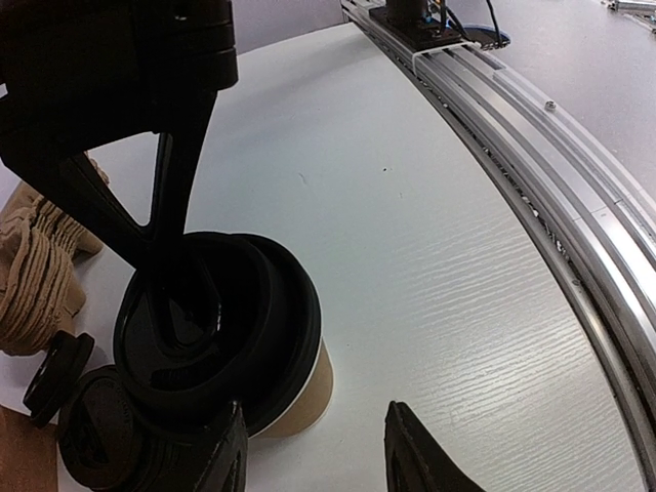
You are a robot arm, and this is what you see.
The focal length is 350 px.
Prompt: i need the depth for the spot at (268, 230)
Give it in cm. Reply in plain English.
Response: The distance from the camera to the spot at (268, 230) is 27.7 cm.

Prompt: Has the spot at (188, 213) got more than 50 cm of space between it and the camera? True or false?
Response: false

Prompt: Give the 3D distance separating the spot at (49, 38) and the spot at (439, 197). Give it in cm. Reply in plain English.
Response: The 3D distance between the spot at (49, 38) and the spot at (439, 197) comes to 25.7 cm.

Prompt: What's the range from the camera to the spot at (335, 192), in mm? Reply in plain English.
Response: The spot at (335, 192) is at a depth of 285 mm.

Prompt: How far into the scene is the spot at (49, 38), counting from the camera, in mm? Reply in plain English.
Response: From the viewpoint of this photo, the spot at (49, 38) is 41 mm away.

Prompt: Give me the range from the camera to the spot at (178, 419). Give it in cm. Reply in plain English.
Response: Along the camera's viewing axis, the spot at (178, 419) is 9.6 cm out.

